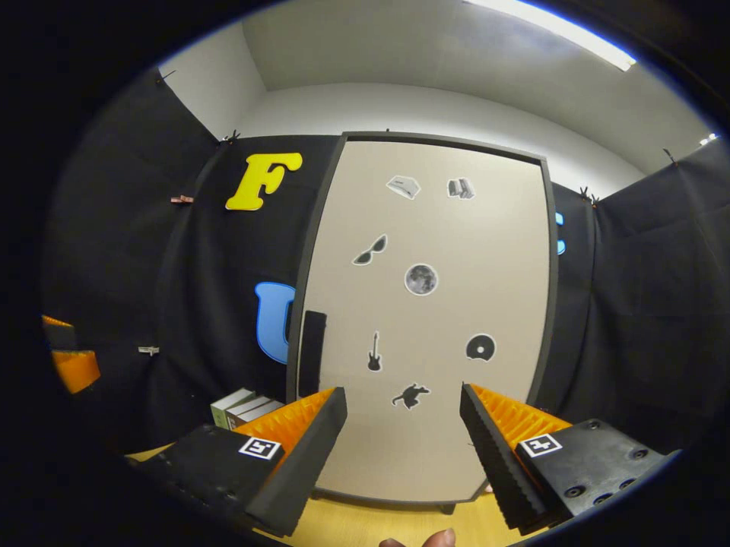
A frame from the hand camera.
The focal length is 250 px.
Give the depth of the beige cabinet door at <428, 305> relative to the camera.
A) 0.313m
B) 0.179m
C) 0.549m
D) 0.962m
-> A) 0.313m
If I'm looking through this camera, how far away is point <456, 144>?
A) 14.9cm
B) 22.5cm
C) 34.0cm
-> C) 34.0cm
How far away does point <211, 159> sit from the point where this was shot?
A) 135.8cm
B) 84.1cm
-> B) 84.1cm
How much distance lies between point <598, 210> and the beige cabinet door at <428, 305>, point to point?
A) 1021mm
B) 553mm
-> A) 1021mm
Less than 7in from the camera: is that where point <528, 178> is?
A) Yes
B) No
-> B) No
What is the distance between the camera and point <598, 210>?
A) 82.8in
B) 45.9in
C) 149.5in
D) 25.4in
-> D) 25.4in
